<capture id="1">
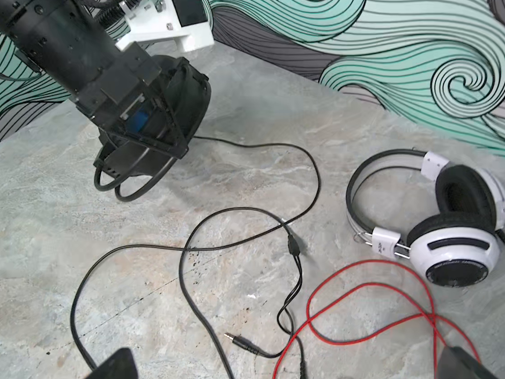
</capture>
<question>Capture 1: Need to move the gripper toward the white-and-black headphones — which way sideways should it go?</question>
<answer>Right</answer>
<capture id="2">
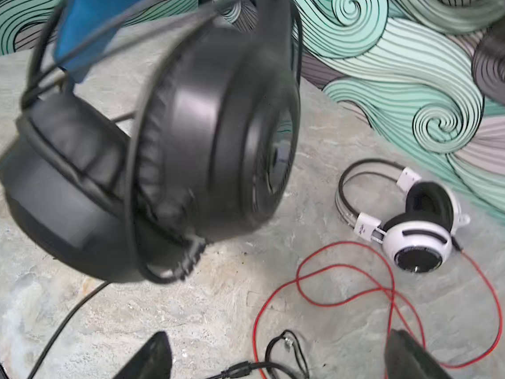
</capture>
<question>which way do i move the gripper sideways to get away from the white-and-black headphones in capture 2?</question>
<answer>Left</answer>
